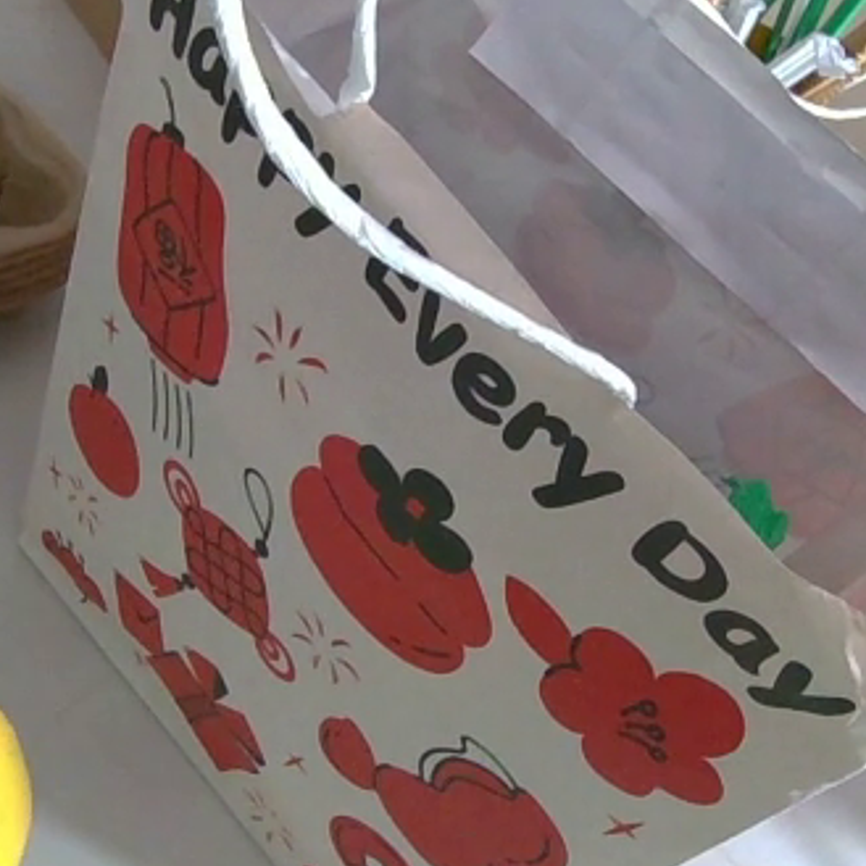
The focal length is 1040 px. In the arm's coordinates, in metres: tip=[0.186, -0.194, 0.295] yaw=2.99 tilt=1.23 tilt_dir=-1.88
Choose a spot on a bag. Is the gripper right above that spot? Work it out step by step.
Bag: at (485, 662)
Spot straight below the gripper: below the picture
Gap right in the picture ≈ 0.040 m
Gap up in the picture ≈ 0.063 m
Picture right, in the arm's axes = (cos(yaw), sin(yaw)) = (cos(2.99), sin(2.99)) = (-0.989, 0.151)
Picture up, in the arm's axes = (-sin(yaw), cos(yaw)) = (-0.151, -0.989)
Move = gap right × picture right + gap up × picture up = 0.040 × (-0.989, 0.151) + 0.063 × (-0.151, -0.989) = (-0.049, -0.056) m
Target = tip + move = (0.186, -0.194) + (-0.049, -0.056) = (0.137, -0.250) m
Length of the move = √((-0.049)² + (-0.056)²) = 0.074 m
Lined up (within 0.02 m)? 0.074 ≥ 0.02, so no
